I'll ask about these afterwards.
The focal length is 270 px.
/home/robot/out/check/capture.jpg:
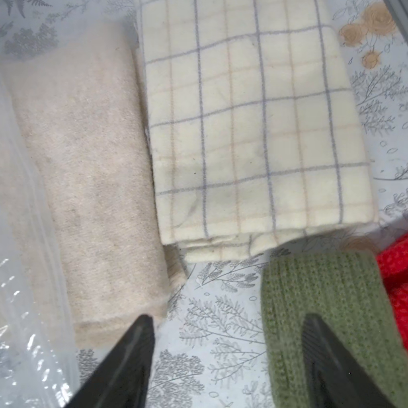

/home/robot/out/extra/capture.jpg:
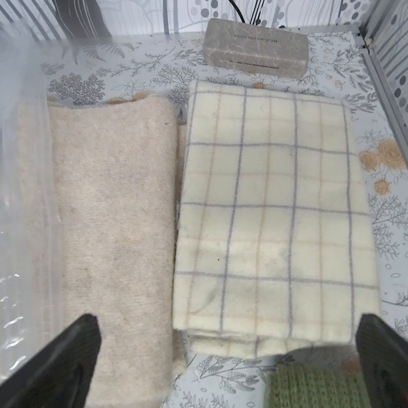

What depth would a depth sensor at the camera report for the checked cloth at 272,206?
roughly 28.7 cm
